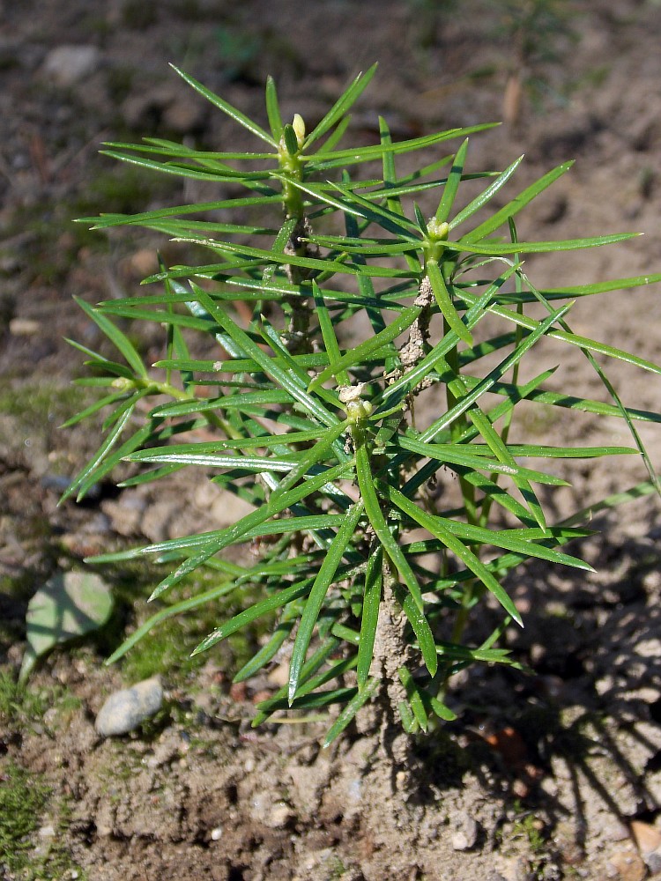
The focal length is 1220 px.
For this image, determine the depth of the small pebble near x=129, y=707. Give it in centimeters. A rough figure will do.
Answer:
The camera is 22 cm from the small pebble near x=129, y=707.
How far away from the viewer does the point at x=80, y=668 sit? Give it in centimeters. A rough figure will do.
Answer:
About 23 cm.
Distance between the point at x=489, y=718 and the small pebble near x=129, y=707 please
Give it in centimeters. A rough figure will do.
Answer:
About 7 cm.
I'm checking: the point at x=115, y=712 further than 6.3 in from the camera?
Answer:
Yes.
